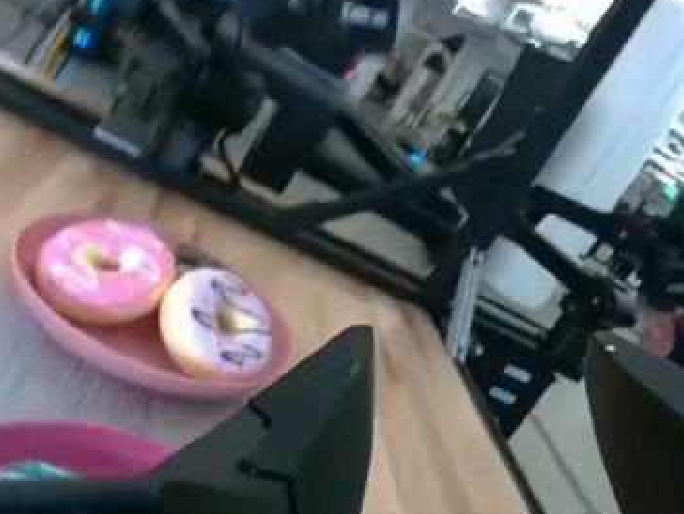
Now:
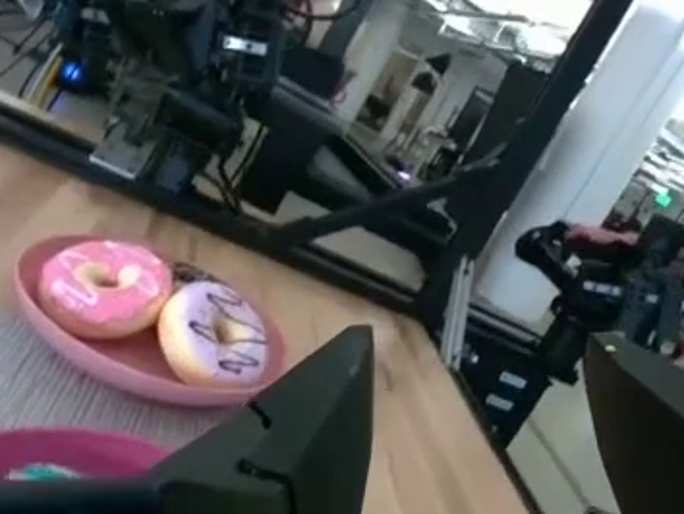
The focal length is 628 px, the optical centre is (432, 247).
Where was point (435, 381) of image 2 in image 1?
[440, 372]
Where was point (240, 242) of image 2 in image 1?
[246, 223]
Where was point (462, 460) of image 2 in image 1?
[466, 459]
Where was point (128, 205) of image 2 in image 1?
[133, 183]
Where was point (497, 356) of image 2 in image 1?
[503, 348]
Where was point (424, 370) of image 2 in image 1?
[429, 360]
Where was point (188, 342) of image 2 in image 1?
[190, 331]
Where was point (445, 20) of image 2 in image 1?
[459, 0]
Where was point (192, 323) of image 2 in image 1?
[194, 311]
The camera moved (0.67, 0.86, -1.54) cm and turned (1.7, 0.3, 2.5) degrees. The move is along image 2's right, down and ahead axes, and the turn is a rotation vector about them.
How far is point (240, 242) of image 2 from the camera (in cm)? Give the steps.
In image 1: (246, 223)
Lens distortion: small
Corrected for the turn = (246, 223) rotated by (-1.7, -0.3, -2.5) degrees = (242, 250)
Disparity in y = 250 - 242 = 8 px, too small to triangulate
Depth ≈ 61.2 cm
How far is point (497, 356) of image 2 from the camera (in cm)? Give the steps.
In image 1: (503, 348)
Lens distortion: small
Corrected for the turn = (503, 348) rotated by (-1.7, -0.3, -2.5) degrees = (505, 364)
Disparity in x = 505 - 497 = 8 px, too small to triangulate
Depth ≈ 77.5 cm
